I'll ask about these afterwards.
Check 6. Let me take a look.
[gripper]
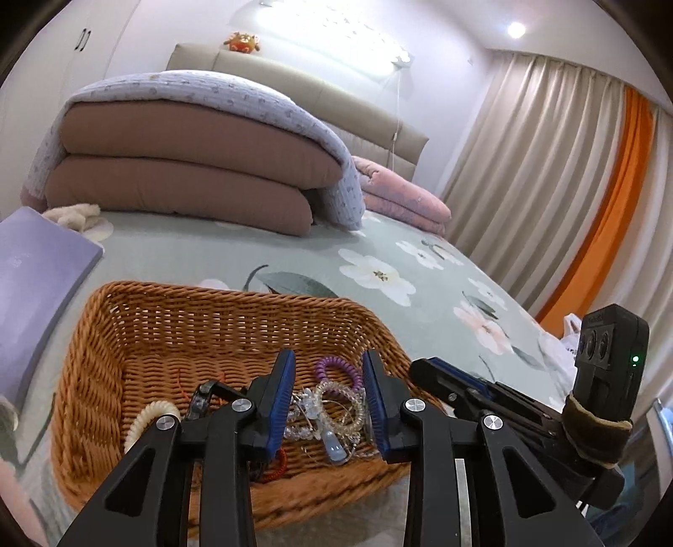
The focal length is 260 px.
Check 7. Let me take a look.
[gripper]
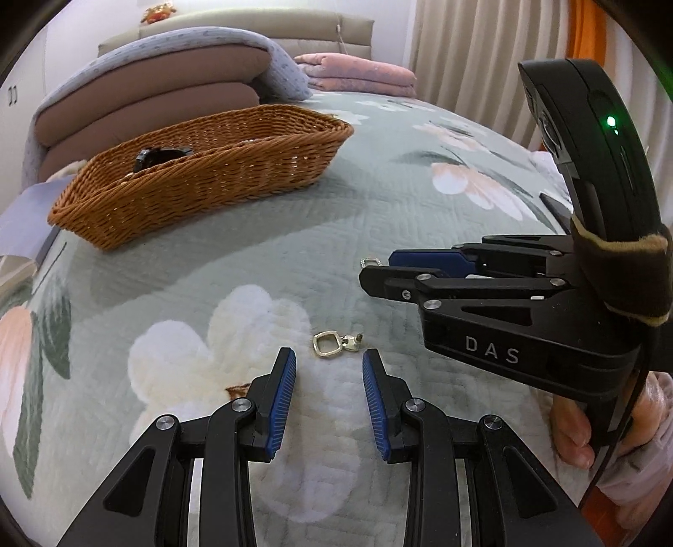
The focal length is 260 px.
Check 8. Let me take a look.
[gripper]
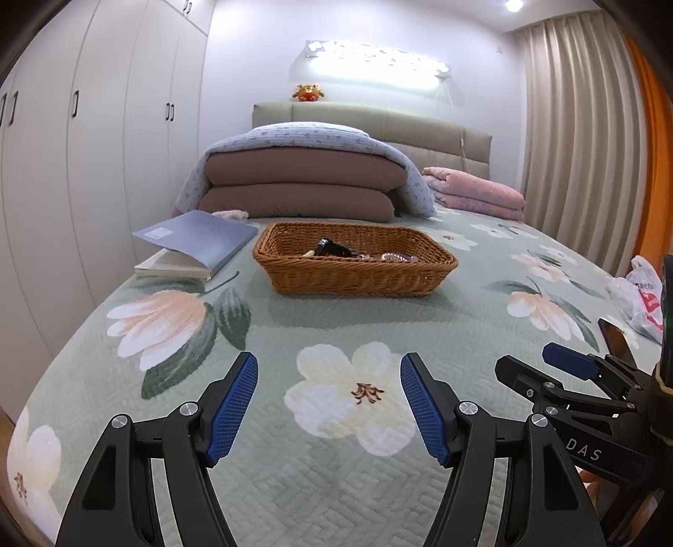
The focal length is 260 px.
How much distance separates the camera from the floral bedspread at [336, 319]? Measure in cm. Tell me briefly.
The camera is 30.7 cm from the floral bedspread at [336, 319].
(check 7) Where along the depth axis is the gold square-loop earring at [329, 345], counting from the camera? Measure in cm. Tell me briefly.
The gold square-loop earring at [329, 345] sits about 13.4 cm away.
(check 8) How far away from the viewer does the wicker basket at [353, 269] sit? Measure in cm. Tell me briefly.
31.0 cm.
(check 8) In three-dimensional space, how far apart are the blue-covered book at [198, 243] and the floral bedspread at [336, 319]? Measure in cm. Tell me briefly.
Straight line: 28.9 cm.
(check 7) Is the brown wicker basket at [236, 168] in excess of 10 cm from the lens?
Yes.
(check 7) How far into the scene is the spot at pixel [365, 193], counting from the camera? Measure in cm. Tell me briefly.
24.2 cm, roughly.
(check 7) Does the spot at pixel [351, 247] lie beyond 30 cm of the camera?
No.
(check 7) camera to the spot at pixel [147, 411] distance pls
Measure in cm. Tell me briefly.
The depth is 9.5 cm.
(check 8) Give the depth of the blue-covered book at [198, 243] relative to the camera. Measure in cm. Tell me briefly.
Looks like 41.4 cm.
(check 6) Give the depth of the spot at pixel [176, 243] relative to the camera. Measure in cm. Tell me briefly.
The spot at pixel [176, 243] sits about 35.2 cm away.
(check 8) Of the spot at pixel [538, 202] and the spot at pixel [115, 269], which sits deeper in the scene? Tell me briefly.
Probably the spot at pixel [538, 202].
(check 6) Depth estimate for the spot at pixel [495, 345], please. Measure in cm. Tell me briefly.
I'd say 50.2 cm.
